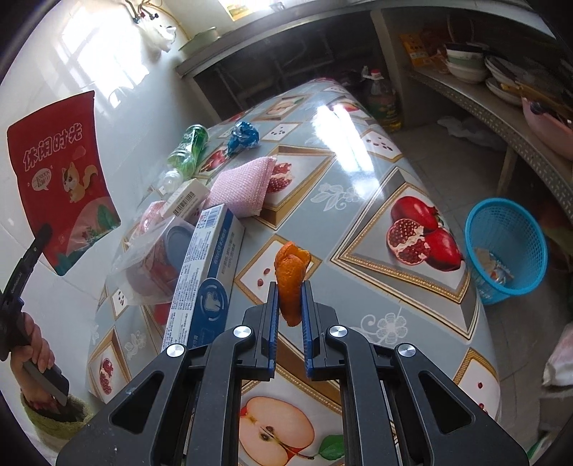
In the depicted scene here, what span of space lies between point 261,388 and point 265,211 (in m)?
0.192

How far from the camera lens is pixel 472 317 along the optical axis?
0.111m

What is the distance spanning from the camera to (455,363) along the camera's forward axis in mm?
97

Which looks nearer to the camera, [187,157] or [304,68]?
[187,157]

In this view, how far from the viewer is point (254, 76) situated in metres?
1.254

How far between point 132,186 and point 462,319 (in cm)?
73.2

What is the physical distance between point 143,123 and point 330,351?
33.84 inches

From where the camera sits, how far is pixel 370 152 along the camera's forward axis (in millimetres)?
245

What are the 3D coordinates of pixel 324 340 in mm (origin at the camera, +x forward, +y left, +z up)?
(75, -12, -39)

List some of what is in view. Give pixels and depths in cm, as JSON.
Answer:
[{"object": "fruit-print table", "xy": [390, 168], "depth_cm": 21.8}, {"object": "green bottle", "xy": [188, 148], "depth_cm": 41.8}]

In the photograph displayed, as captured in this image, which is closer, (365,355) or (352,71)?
(365,355)

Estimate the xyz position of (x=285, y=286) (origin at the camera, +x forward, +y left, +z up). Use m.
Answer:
(0.108, 0.004, -0.025)

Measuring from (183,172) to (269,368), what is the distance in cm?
42.8

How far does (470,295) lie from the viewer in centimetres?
12.3

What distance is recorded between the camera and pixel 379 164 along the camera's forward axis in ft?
0.745

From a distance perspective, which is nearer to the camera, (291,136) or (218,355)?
(218,355)

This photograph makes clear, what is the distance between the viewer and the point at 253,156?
362 millimetres

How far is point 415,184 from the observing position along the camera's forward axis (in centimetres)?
20.2
